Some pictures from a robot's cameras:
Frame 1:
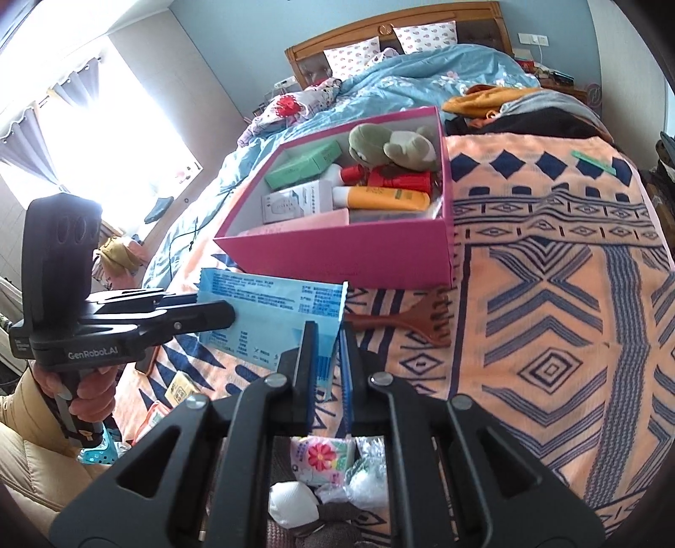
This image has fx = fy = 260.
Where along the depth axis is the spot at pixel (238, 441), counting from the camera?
about 0.052 metres
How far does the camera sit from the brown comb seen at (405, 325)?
about 0.250 metres
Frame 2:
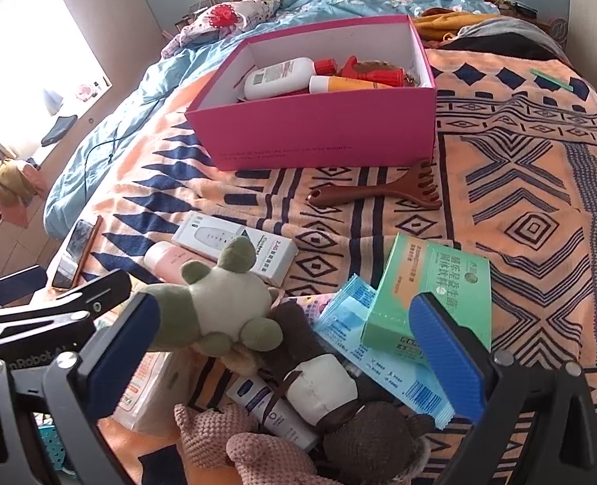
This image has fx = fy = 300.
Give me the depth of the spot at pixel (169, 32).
about 2.120 metres
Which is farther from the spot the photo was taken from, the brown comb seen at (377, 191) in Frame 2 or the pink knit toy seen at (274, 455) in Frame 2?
the brown comb
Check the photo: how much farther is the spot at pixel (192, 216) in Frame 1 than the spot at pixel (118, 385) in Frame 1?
about 0.629 metres
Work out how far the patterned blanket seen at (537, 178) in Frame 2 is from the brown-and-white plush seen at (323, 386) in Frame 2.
about 0.326 metres
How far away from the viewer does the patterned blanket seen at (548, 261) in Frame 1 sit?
about 0.211 metres
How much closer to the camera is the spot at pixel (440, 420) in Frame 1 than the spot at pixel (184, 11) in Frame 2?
1.871 metres
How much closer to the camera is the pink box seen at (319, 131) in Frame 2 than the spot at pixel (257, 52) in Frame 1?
1.498 metres
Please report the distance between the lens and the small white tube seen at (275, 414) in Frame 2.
about 0.213 metres
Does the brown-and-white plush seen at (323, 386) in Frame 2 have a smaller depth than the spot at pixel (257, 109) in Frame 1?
yes
